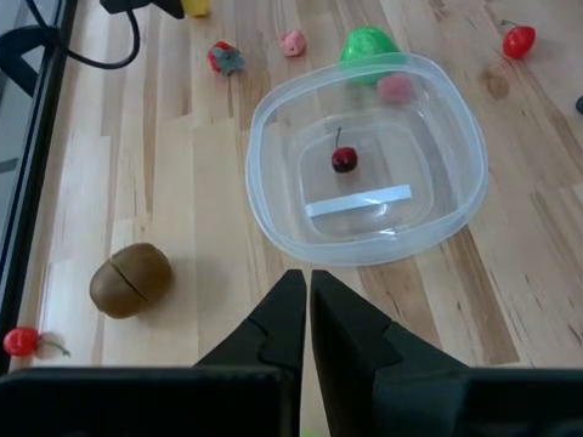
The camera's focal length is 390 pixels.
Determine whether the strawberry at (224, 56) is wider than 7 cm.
No.

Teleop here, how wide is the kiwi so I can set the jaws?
About 6.2 cm.

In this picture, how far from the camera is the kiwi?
About 29.9 cm.

